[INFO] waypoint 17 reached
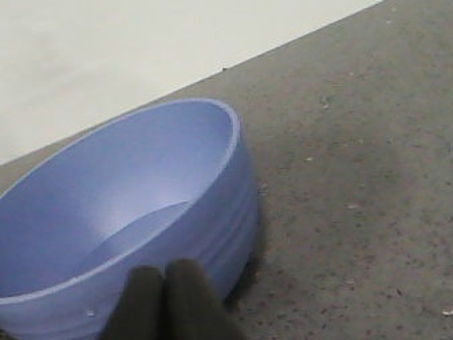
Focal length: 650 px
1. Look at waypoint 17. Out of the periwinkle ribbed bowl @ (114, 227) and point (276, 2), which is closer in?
The periwinkle ribbed bowl @ (114, 227) is closest.
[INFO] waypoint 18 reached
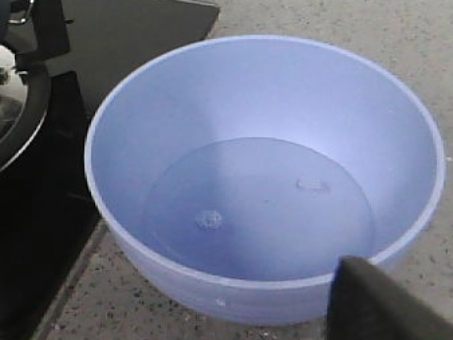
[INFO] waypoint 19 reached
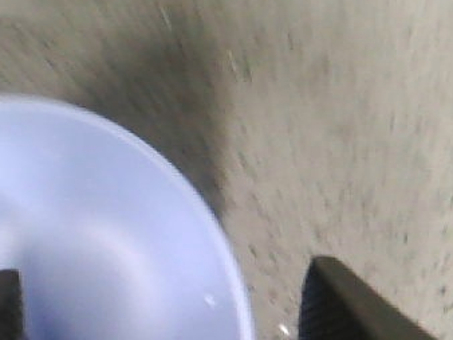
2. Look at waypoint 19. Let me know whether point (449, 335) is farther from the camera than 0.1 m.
yep
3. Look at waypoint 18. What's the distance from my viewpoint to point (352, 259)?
Close to 0.116 m.
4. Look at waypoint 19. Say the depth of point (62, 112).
It's 0.200 m away.
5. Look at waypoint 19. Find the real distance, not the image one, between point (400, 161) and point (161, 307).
approx 0.108 m
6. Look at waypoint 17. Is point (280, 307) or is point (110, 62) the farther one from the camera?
That would be point (110, 62).
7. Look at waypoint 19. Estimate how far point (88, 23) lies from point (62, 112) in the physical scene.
Just about 0.084 m.
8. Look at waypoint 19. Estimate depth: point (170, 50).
Close to 0.271 m.
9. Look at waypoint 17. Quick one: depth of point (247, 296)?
About 0.309 m from the camera.
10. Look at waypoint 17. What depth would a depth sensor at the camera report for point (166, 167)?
Maybe 0.356 m.
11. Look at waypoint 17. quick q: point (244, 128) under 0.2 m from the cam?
nope
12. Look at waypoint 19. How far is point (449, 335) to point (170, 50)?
Roughly 0.153 m in a straight line.
